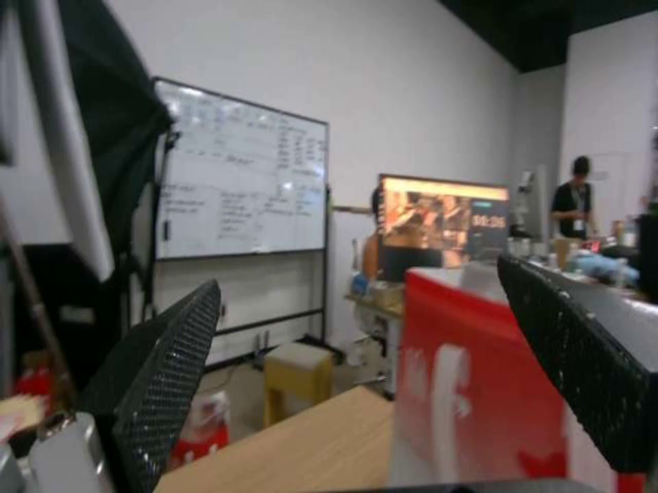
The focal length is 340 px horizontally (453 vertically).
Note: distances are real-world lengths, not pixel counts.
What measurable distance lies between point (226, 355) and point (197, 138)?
135.1 centimetres

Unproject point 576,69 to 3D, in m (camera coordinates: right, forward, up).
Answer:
(3.718, 4.945, 2.015)

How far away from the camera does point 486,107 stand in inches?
207.90

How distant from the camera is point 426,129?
167.44 inches

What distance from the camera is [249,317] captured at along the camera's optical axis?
2.906 meters

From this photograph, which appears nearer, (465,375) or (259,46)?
(465,375)

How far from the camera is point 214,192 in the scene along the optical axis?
2345 millimetres

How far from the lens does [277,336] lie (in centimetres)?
310.2

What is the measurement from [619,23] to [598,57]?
36.3 centimetres

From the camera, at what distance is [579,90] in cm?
491.3

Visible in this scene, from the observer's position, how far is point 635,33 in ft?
14.750

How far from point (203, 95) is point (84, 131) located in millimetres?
1475

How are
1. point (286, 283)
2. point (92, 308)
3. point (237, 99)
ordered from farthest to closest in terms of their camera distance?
1. point (286, 283)
2. point (237, 99)
3. point (92, 308)

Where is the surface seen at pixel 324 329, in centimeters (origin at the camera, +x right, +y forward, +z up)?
(-3.6, 317.0, -58.0)

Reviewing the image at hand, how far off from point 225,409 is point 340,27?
2807 mm

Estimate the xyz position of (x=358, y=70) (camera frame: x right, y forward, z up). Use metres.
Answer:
(0.314, 3.436, 1.377)

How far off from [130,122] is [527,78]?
20.627 ft

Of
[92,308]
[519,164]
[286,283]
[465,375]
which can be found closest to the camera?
[465,375]

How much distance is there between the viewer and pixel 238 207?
2472 mm

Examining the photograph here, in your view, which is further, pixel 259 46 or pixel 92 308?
pixel 259 46

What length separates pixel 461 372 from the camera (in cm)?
31.1

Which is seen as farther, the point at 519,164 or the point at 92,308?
the point at 519,164

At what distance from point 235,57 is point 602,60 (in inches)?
205.04
